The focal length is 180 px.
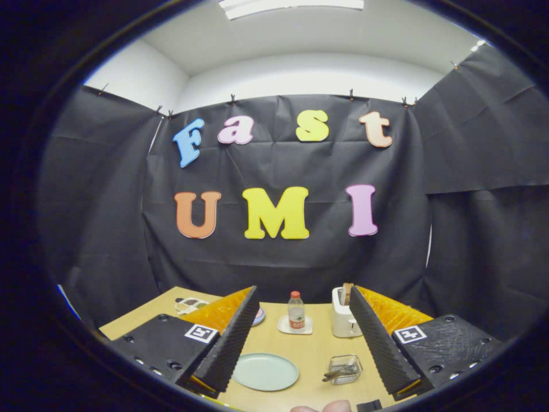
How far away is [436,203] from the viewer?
0.694m

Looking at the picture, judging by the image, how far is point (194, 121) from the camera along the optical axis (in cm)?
105.7

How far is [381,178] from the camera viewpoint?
830 mm

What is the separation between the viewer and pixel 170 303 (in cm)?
69.0

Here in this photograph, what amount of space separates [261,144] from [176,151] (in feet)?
1.969

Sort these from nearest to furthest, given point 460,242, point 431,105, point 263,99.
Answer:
point 460,242 → point 431,105 → point 263,99

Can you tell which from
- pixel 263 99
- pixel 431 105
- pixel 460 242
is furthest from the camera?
pixel 263 99

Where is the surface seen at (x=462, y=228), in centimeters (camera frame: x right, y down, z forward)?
(81.5, 11.4, 48.1)

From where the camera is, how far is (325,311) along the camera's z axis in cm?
67.1

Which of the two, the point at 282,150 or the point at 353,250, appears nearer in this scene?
the point at 353,250

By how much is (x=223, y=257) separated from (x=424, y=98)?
5.331 ft

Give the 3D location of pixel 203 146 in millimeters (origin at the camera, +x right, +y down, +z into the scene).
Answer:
(-457, -414, 1031)

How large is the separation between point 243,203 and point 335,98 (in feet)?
3.046

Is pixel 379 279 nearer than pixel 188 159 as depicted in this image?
Yes

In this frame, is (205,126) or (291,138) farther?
(205,126)

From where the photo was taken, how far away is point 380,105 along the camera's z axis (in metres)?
0.865

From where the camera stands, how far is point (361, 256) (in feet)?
2.739

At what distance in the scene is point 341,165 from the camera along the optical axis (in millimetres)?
897

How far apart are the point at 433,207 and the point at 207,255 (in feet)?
4.275

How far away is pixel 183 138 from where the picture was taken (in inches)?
41.69

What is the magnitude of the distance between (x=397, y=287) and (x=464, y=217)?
566mm

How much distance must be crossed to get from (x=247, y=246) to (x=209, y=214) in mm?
300

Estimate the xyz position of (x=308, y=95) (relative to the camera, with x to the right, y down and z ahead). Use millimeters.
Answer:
(175, -801, 952)
